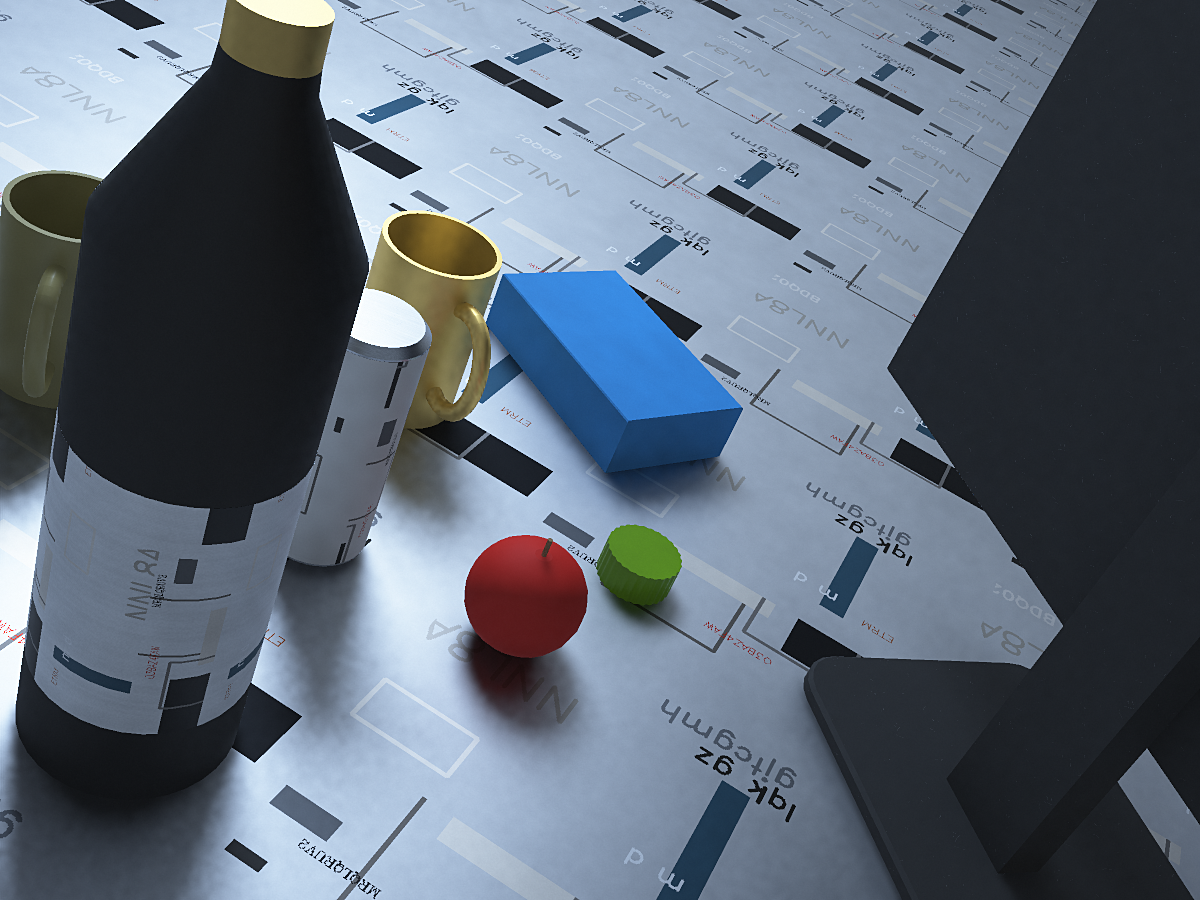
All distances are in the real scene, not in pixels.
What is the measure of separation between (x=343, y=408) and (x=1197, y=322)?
0.381 m

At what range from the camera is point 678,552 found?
29.01 inches

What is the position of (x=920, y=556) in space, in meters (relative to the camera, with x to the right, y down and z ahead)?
(0.202, 0.067, 0.851)

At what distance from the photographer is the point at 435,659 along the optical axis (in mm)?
641

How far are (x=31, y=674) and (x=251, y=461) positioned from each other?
14.8 centimetres

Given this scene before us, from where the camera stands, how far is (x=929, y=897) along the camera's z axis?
617mm

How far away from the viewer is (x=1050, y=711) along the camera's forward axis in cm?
62.3

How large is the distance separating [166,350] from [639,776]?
32.3 cm

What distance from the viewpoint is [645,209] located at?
111.2cm

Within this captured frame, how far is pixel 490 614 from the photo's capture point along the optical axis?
2.069 feet

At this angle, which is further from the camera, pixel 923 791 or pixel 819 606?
pixel 819 606

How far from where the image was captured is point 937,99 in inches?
64.62

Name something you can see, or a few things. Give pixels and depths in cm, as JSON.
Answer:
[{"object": "bottle", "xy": [190, 414], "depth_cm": 41.7}, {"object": "box", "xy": [612, 369], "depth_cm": 82.0}]

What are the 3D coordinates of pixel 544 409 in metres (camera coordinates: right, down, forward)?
(-0.034, -0.025, 0.835)

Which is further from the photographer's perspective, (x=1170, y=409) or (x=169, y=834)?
(x=1170, y=409)

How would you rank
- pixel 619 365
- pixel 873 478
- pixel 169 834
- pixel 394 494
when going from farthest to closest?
pixel 873 478 → pixel 619 365 → pixel 394 494 → pixel 169 834

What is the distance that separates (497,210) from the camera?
3.347 ft

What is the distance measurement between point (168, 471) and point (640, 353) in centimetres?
45.1
